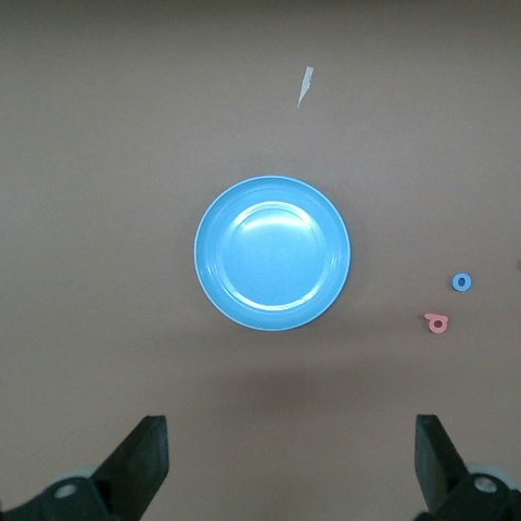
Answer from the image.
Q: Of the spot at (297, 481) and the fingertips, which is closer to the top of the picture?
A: The fingertips are closer to the top edge than the spot at (297, 481).
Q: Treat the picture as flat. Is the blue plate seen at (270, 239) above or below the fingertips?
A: The blue plate seen at (270, 239) appears above the fingertips in the picture.
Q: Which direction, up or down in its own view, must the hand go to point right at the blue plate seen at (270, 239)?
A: Going by the hand-eye camera, the hand must shift toward the blue plate up.
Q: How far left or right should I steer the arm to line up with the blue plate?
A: In the left-right direction, the blue plate is displaced from the claw by 2.1 inches left.
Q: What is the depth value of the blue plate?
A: The camera's distance to the blue plate comes out to 21.7 inches.
